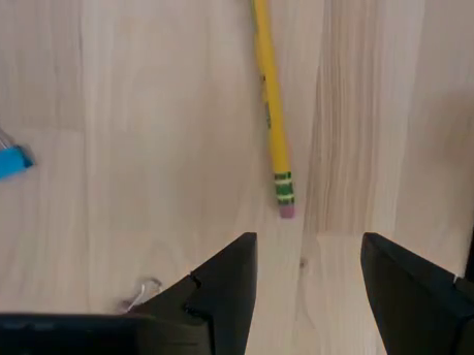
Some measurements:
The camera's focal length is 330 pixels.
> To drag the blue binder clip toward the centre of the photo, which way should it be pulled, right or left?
right
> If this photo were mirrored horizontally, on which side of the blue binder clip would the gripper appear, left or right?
left
